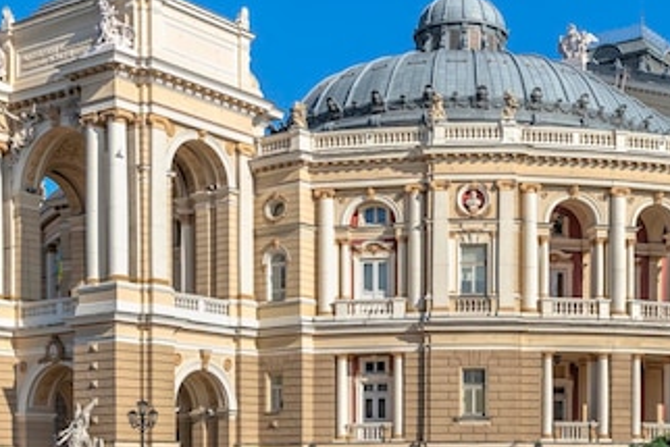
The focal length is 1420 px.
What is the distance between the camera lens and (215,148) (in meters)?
53.9

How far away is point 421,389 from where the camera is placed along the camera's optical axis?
52442 millimetres

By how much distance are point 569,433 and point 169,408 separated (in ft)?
48.3

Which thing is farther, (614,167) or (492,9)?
(492,9)

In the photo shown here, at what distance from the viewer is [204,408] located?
178 feet

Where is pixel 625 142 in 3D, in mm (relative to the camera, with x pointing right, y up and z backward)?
(11103, 3104, -53799)

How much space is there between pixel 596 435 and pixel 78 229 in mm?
22219

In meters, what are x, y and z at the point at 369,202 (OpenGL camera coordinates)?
(1.32, 0.80, -54.35)

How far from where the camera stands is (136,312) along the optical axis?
1955 inches

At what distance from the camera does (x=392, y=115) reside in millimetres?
60051

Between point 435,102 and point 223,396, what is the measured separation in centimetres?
1367

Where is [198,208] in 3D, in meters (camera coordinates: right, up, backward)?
(-5.26, 0.57, -55.28)

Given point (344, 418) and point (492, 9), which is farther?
point (492, 9)

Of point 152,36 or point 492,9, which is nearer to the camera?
point 152,36

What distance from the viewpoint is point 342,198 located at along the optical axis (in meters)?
54.6

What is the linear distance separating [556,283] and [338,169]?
9.78 meters

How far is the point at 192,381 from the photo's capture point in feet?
178

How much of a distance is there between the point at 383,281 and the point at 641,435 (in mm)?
11380

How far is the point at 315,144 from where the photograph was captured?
5456 cm

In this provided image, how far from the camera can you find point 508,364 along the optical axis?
2045 inches

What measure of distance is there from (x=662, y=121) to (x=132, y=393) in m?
27.8
